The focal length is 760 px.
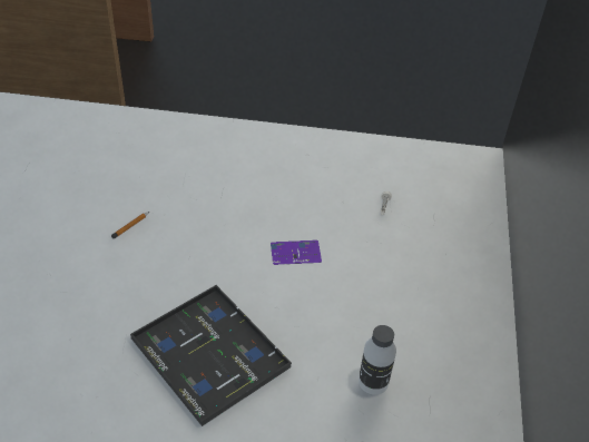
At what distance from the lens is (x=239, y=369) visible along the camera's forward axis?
1.17 metres

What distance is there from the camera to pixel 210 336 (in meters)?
1.21

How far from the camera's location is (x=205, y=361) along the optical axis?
3.845 feet

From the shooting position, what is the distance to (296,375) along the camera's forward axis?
1.17m

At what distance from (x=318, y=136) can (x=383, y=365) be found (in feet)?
2.04

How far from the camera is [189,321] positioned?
1225mm

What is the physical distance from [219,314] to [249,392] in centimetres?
15.8

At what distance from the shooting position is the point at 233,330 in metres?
1.22

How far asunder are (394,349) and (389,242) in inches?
12.42

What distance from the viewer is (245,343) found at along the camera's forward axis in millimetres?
1200

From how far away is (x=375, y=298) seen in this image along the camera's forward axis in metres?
1.28

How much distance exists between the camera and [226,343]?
3.930 feet

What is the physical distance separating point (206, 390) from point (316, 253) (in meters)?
0.34

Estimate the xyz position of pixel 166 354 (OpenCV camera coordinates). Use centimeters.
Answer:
(-20.0, 20.9, 117.7)

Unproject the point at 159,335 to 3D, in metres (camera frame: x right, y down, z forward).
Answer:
(-0.215, 0.183, 1.202)

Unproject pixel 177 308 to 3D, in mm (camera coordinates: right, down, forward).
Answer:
(-191, 144, 1231)

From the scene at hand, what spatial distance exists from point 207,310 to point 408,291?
0.34 m
